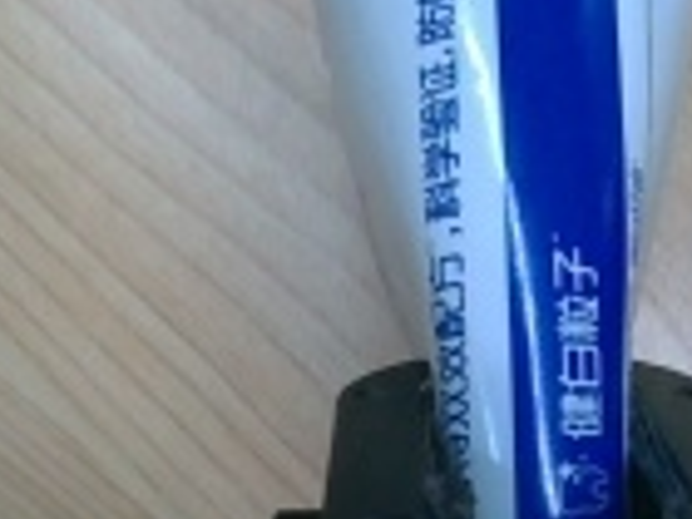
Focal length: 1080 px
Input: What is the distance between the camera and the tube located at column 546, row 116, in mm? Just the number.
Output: 82
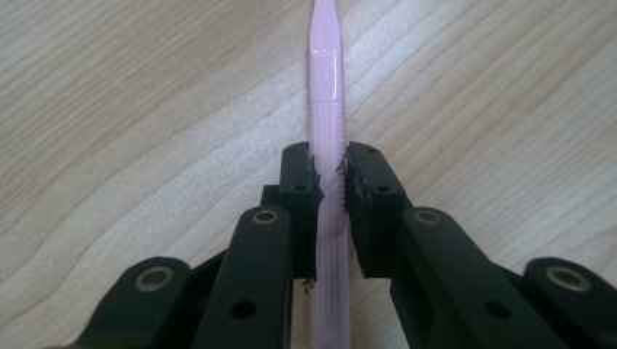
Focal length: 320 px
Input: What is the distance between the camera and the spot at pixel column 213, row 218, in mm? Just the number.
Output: 114
